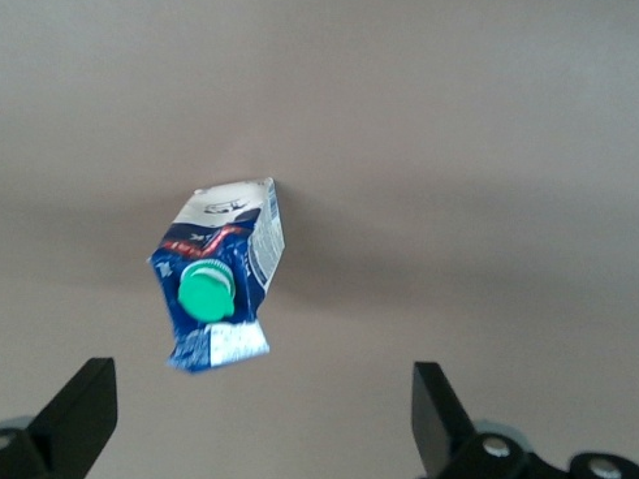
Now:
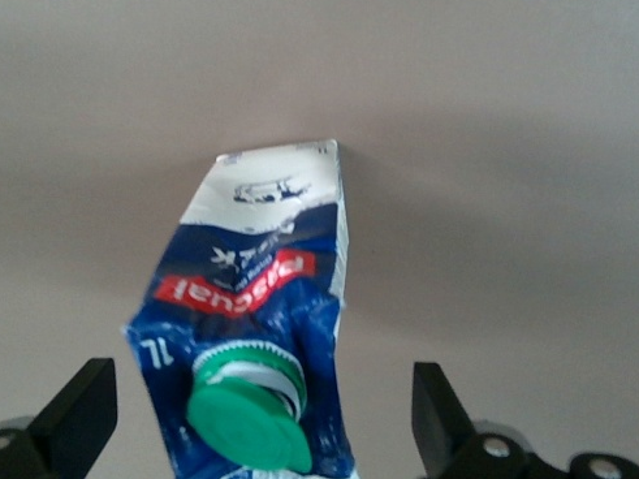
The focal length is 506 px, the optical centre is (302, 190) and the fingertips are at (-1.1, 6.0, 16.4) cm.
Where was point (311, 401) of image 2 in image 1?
[238, 294]
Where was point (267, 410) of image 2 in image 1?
[214, 286]
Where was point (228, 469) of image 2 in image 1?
[198, 327]
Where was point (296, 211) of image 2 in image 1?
[238, 214]
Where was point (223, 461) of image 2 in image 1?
[195, 322]
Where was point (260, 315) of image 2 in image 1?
[213, 254]
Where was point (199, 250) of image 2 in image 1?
[184, 234]
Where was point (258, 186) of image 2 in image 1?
[219, 205]
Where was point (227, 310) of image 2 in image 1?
[197, 254]
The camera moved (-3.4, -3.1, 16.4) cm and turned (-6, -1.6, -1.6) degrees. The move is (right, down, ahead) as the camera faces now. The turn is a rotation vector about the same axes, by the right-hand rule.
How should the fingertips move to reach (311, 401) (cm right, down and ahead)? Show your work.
Match in image 1: (238, 294)
Lens distortion: small
Corrected for the turn = (238, 294) rotated by (6, 1.6, 1.6) degrees = (251, 238)
Parallax in y = 238 − 401 = -163 px
Pixels from centre = 238 − 190 = 48 px
Depth = (focal length × move down − pixels from centre × move ahead) / parallax = (506 × (-3.1) − 48 × 16.4) / (-163) = (-1568.6 − 787.2) / (-163) = -2355.8 / (-163) = 14.5 cm
Right of the camera = (x − centre x) × depth / focal length = (311 − 302) × 14.5 / 506 = 0.3 cm
Down from the camera = (y − centre y) × depth / focal length = (401 − 190) × 14.5 / 506 = 6.0 cm
From the fingertips = (right, down, depth) − fingertips = (0.3, 6.0, 14.5) − (-1.1, 6.0, 16.4) = (1.4, 0.0, -1.9) cm
Is that point where the fingertips would close? yes
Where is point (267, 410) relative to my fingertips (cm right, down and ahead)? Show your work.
Match in image 1: (214, 286)
Lens distortion: small
Corrected for the turn = (214, 286) rotated by (6, 1.6, 1.6) degrees = (228, 229)
Parallax in y = 229 − 410 = -181 px
Pixels from centre = 229 − 190 = 39 px
Depth = (focal length × move down − pixels from centre × move ahead) / parallax = (506 × (-3.1) − 39 × 16.4) / (-181) = (-1568.6 − 639.6) / (-181) = -2208.2 / (-181) = 12.2 cm
Right of the camera = (x − centre x) × depth / focal length = (267 − 302) × 12.2 / 506 = -0.8 cm
Down from the camera = (y − centre y) × depth / focal length = (410 − 190) × 12.2 / 506 = 5.3 cm
From the fingertips = (right, down, depth) − fingertips = (-0.8, 5.3, 12.2) − (-1.1, 6.0, 16.4) = (0.3, -0.7, -4.2) cm
Is that point where the fingertips would close? maybe
